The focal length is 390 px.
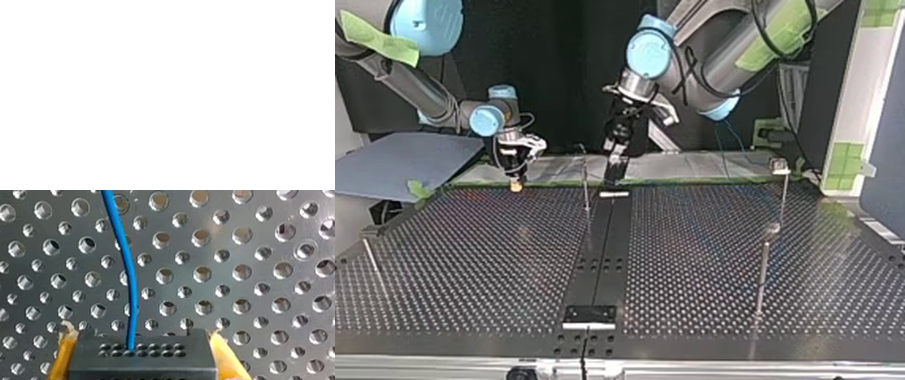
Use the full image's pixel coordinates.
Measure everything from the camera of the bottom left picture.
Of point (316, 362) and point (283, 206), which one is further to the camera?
point (316, 362)

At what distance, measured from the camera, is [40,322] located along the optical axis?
22.8 cm

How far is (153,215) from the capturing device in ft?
0.65

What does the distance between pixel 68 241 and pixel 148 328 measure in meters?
0.07

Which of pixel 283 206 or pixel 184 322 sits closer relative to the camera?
pixel 283 206

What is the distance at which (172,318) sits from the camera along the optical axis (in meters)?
0.22

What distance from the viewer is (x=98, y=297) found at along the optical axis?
0.719 feet

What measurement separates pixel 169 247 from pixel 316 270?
7.5 centimetres

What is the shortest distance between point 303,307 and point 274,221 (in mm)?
51

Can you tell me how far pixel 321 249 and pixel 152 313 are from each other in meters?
0.09

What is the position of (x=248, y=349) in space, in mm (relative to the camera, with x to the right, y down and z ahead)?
(46, 37, 228)

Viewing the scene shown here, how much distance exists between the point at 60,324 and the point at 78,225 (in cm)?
6.3

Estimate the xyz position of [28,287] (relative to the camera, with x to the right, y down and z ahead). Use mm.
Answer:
(-81, 1, 221)

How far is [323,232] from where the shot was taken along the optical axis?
0.654 ft

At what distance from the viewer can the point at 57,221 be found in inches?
7.93

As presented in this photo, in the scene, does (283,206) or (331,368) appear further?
(331,368)

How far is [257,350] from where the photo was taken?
23.1cm

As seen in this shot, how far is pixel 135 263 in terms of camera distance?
209 millimetres

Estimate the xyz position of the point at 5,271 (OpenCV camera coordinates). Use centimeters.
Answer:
(-9.2, -0.8, 21.6)

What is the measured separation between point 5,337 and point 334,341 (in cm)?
19.1

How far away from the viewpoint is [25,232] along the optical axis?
0.673 feet
